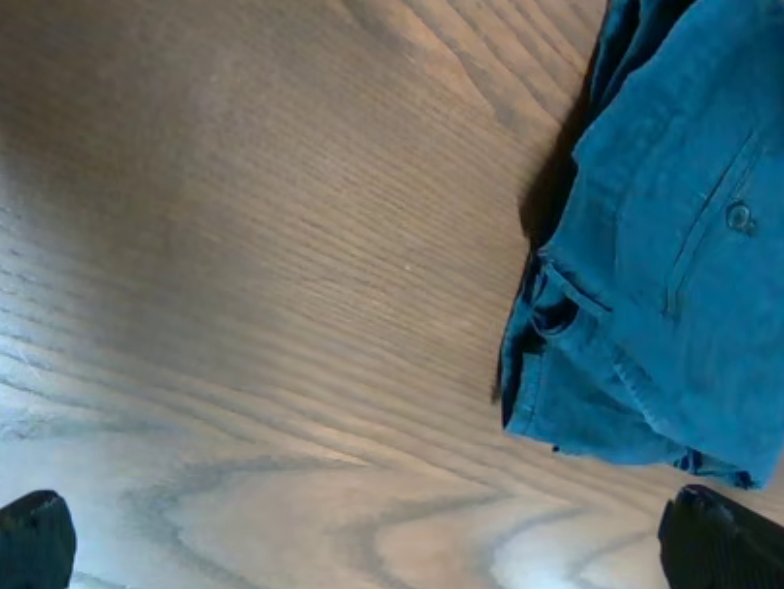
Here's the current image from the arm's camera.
Q: Looking at this frame, how far are the fingertips from the cloth located at (684, 278)? Answer in a sentence.
A: Distance from the claw tips to the cloth located at (684, 278) is estimated at 13.0 inches.
